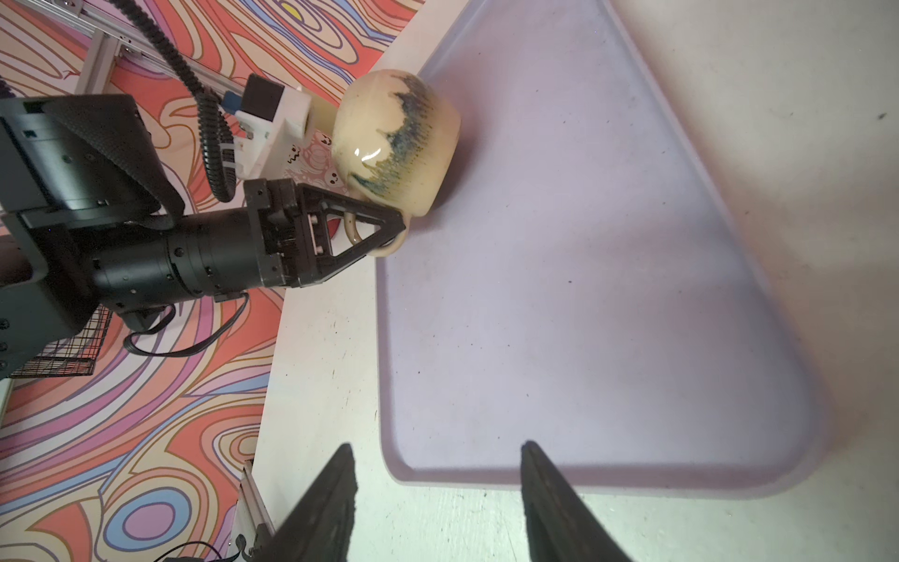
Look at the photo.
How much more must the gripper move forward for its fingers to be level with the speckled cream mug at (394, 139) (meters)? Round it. 0.18 m.
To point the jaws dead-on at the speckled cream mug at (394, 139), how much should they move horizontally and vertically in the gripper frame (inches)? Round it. 1 in left, then 3 in up.
